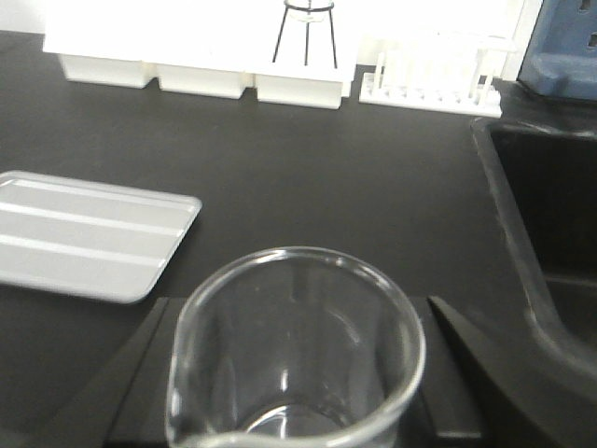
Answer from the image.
What's the distance to the tray at <90, 233> from the camera position?
[1] 164 cm
[2] 46 cm
[3] 24 cm
[4] 87 cm
Answer:
[2] 46 cm
Which is closer to the camera if you compare the spot at pixel <532, 214> and the spot at pixel <225, 169>?
[1] the spot at pixel <225, 169>
[2] the spot at pixel <532, 214>
Answer:
[1] the spot at pixel <225, 169>
Please report the distance between the lens and the black sink at <550, 216>.
[1] 36 cm
[2] 8 cm
[3] 17 cm
[4] 76 cm
Answer:
[4] 76 cm
